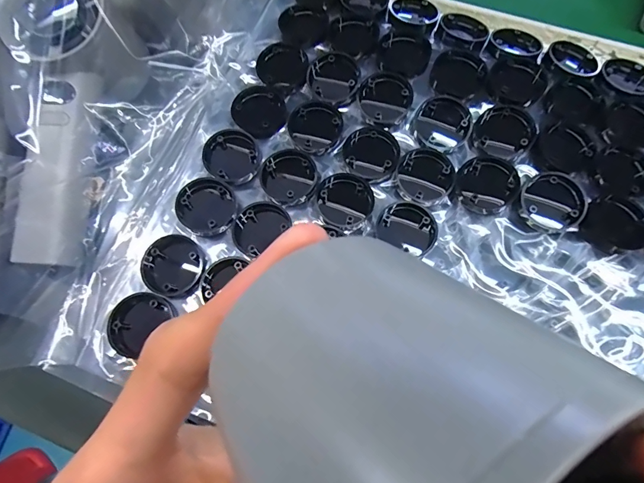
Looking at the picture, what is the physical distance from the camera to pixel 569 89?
0.210 m

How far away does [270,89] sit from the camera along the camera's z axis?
224mm

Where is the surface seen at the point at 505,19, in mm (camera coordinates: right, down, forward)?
(127, -155, 266)

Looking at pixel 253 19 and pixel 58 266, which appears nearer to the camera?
pixel 58 266

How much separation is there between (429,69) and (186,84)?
145mm

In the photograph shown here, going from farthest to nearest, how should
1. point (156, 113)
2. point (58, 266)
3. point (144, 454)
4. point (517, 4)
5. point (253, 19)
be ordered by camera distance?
point (517, 4), point (253, 19), point (156, 113), point (58, 266), point (144, 454)

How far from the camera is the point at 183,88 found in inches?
9.14

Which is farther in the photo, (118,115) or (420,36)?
(420,36)

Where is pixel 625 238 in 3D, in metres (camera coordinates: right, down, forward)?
(0.146, -0.001, 0.183)

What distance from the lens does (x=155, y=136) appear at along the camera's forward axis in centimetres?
21.8

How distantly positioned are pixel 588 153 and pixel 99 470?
0.243 m

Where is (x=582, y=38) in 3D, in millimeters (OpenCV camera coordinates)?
(177, -138, 259)

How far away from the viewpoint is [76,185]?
0.203 metres

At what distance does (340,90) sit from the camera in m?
0.221

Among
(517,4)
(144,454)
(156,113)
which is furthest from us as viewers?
(517,4)

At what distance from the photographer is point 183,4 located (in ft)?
0.705

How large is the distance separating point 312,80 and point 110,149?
11.8cm

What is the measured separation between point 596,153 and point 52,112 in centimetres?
29.0

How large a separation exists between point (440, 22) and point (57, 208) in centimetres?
24.3

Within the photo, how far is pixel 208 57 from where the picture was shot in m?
0.234

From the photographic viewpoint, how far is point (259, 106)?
0.221 meters

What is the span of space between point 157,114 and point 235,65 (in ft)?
0.183

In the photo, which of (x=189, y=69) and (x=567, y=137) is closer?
(x=567, y=137)
